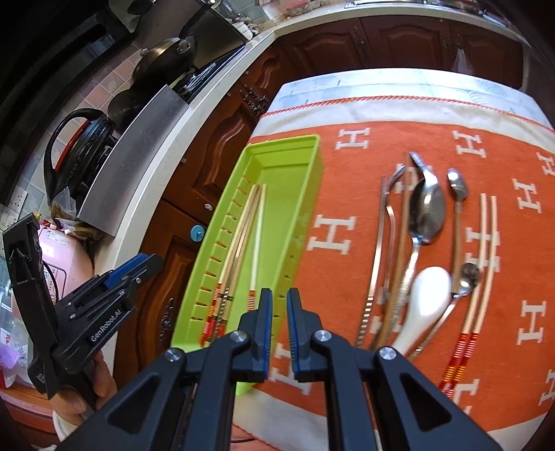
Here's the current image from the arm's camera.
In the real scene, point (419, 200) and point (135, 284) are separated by 27.2 centimetres, point to point.
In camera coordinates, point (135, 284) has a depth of 14.8 centimetres.
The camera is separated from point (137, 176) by 34.1 centimetres.
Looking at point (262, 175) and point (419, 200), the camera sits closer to point (419, 200).
